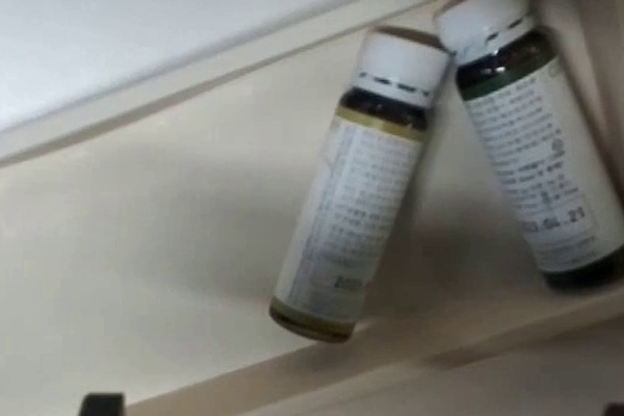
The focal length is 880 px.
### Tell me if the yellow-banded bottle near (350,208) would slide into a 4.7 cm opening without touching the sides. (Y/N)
Y

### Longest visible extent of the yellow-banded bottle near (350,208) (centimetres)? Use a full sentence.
The overall length of the yellow-banded bottle near (350,208) works out to 8.1 cm.

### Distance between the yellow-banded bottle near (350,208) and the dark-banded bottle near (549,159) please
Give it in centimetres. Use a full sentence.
The actual distance between the yellow-banded bottle near (350,208) and the dark-banded bottle near (549,159) is close to 4.8 cm.

